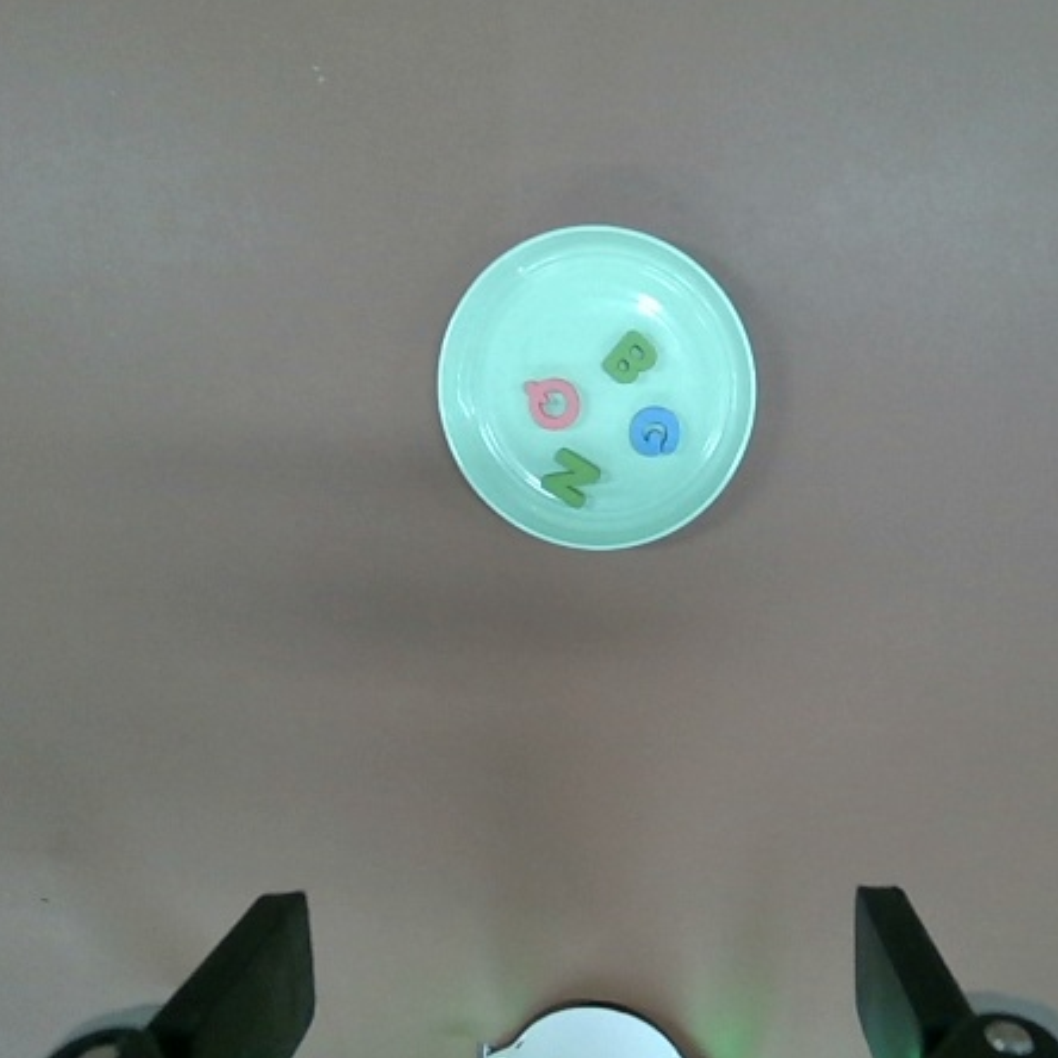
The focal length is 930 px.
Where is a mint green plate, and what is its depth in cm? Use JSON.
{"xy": [594, 368], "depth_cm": 58.8}
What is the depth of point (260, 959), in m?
0.13
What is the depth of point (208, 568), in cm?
65.2
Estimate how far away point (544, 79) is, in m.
0.55
